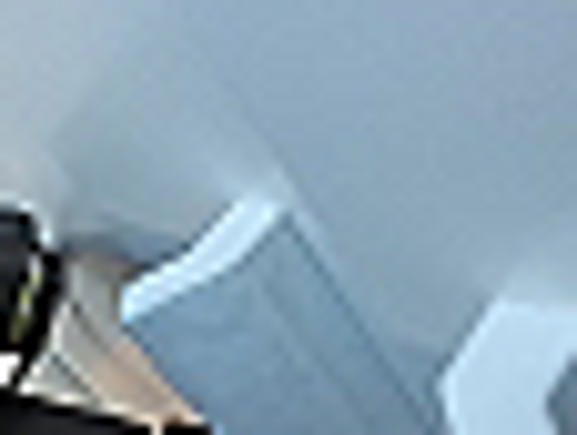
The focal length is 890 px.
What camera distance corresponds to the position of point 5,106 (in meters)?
0.200

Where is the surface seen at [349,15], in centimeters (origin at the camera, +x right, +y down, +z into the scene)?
(0.6, -2.1, 9.5)

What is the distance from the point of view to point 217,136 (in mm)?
143

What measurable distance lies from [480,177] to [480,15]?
0.072 ft

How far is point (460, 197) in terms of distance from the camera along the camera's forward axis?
0.104m

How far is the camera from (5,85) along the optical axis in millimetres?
190

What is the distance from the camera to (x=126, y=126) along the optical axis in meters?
0.162

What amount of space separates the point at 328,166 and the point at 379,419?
0.068 meters

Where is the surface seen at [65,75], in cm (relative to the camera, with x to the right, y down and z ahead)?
(-4.1, -2.6, 16.5)

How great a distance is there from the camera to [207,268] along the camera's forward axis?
0.149 metres

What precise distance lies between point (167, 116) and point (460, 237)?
0.060m

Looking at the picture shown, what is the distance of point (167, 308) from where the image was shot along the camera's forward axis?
15.0 cm

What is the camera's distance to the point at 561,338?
9.9cm

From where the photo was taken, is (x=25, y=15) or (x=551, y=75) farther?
(x=25, y=15)

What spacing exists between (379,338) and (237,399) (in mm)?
28

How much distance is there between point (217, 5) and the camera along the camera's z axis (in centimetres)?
11.1

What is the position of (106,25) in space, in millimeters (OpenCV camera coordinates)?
(-28, -30, 140)

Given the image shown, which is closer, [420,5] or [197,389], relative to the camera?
[420,5]

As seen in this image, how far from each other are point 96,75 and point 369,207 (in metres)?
0.062

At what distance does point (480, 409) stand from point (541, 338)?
12mm
